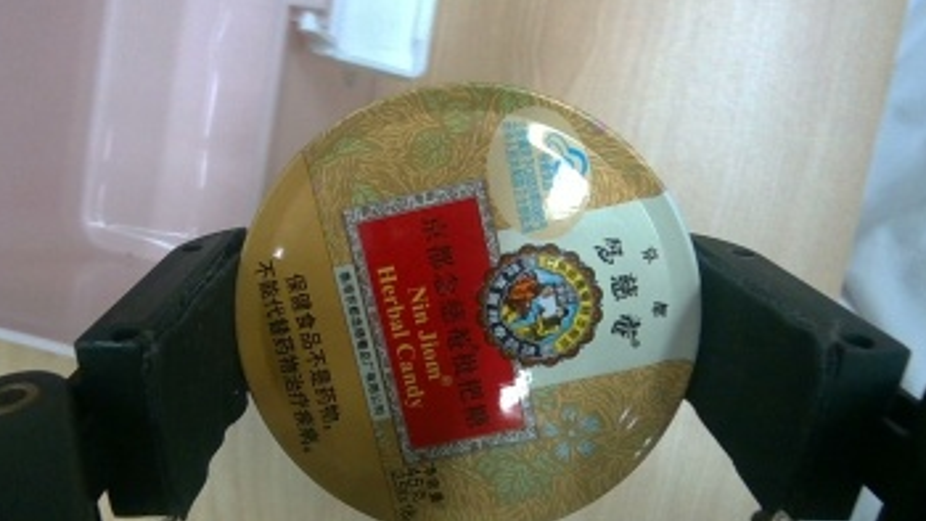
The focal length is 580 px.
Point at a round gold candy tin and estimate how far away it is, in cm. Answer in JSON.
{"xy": [469, 286], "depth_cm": 8.3}
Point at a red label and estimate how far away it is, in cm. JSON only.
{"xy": [427, 252], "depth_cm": 8.3}
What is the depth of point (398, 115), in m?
0.082
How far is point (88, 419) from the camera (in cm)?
6.8
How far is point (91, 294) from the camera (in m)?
0.271
